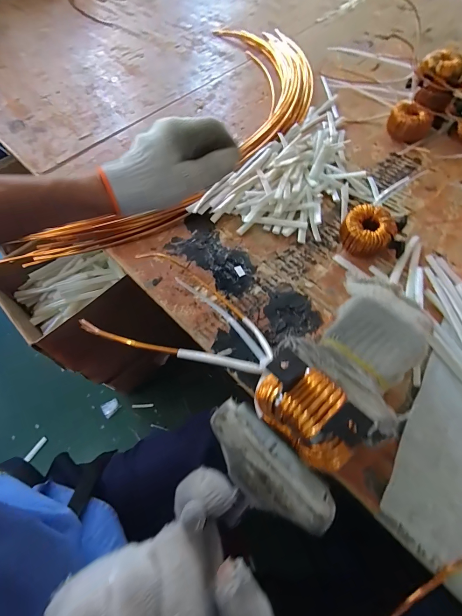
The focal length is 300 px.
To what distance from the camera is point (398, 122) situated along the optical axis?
0.556m

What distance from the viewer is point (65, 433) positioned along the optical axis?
1123 millimetres

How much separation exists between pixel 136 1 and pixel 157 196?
1.149 metres

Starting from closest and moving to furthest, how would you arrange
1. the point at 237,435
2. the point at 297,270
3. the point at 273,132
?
the point at 237,435
the point at 297,270
the point at 273,132

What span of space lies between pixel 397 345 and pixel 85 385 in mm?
1221

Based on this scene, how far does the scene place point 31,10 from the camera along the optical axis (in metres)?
1.043

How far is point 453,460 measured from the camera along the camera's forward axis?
32.0 centimetres

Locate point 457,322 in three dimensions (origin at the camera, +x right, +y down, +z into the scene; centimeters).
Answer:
(29.1, 1.8, 38.9)

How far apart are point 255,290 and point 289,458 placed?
25.4cm

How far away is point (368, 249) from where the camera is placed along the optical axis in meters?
0.433

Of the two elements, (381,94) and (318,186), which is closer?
(318,186)

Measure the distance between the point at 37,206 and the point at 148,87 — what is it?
59.8 centimetres

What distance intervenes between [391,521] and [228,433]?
0.209m

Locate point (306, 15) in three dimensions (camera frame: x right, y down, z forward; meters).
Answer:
(0.221, -0.854, 0.882)

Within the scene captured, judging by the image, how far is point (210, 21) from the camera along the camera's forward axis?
89.2 cm

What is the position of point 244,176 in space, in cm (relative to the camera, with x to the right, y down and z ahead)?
(2.3, -22.4, 51.3)

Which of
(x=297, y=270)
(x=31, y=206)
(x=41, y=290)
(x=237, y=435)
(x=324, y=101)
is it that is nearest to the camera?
(x=237, y=435)

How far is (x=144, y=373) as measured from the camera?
1.185m

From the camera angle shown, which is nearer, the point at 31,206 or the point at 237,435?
the point at 237,435

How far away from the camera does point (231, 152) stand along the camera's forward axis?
1.054ft

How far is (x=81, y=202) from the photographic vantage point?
302mm

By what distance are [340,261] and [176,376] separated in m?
0.878

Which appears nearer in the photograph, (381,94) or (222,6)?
(381,94)
